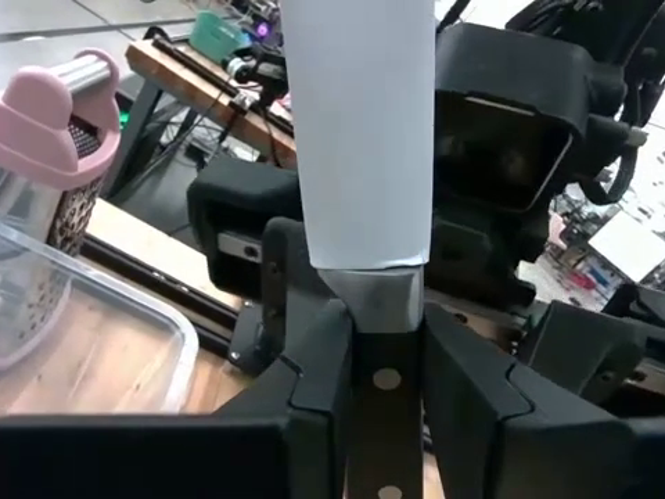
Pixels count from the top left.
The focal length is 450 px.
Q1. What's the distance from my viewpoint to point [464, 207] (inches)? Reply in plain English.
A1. Somewhere near 6.1 inches.

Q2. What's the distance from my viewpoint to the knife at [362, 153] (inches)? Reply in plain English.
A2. Somewhere near 3.4 inches.

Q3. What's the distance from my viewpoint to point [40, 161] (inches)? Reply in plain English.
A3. Somewhere near 11.9 inches.

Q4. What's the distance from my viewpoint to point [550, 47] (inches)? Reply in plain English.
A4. Somewhere near 5.3 inches.

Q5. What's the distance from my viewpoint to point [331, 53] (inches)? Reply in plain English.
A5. Somewhere near 3.1 inches.

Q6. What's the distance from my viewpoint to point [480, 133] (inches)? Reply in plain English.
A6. Somewhere near 5.3 inches.

